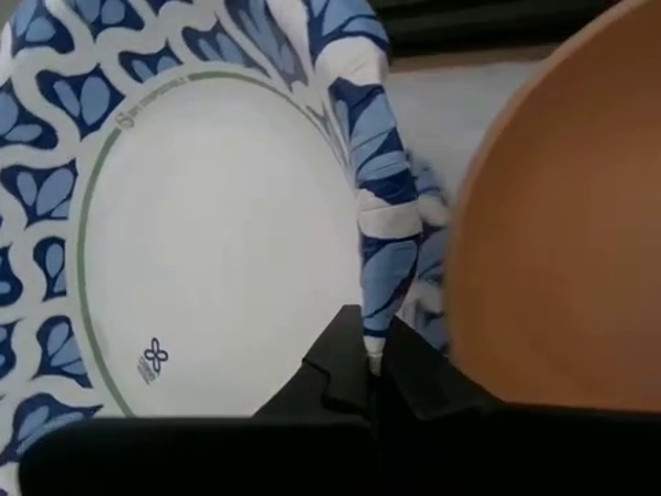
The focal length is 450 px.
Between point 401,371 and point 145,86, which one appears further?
point 145,86

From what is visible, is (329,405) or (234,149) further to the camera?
(234,149)

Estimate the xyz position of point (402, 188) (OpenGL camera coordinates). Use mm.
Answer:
(12, 10, -77)

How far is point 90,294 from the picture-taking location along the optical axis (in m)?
0.170

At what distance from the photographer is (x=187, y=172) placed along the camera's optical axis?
154 mm

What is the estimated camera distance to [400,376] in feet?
0.231

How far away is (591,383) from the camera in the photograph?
162 millimetres

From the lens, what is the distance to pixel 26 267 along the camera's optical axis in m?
0.159

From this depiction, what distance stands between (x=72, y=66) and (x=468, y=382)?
0.512 feet

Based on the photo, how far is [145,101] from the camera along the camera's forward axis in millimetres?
155

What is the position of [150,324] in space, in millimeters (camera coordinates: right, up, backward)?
(-67, -28, -161)

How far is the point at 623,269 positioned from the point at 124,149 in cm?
19.0

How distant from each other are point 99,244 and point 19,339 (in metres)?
0.044

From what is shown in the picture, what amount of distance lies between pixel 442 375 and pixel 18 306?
15.8 centimetres

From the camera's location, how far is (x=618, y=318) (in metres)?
0.165

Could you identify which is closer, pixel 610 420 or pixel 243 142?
pixel 610 420

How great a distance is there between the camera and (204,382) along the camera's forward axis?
0.151m
